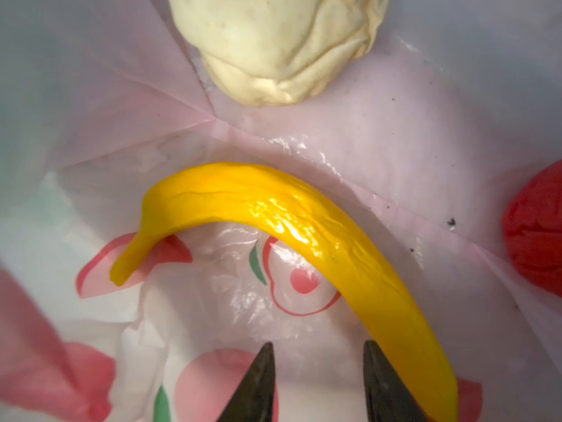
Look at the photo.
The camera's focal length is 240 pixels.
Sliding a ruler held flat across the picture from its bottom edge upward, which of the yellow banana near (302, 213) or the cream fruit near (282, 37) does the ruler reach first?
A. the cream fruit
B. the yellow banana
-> B
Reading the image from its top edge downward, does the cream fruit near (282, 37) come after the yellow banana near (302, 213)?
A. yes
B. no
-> B
